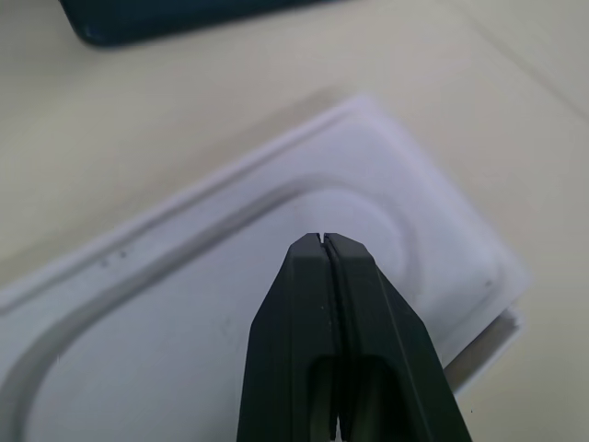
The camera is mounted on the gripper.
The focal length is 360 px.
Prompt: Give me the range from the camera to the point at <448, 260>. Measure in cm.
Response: It's roughly 11.9 centimetres from the lens.

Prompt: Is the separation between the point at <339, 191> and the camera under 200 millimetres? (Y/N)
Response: Y.

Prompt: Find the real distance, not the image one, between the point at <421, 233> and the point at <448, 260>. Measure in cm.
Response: Around 1.2 centimetres.

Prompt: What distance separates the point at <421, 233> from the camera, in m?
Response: It's roughly 0.123 metres from the lens.

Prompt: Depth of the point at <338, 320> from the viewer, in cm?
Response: Somewhere near 6.5 centimetres.

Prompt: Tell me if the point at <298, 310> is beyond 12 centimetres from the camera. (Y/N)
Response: N.

